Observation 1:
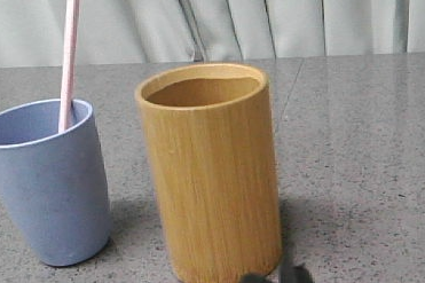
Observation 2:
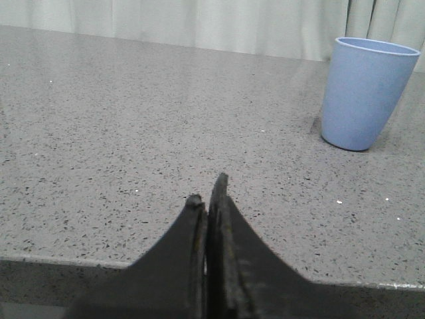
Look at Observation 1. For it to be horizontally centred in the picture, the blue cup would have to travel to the right.
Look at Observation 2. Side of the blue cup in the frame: right.
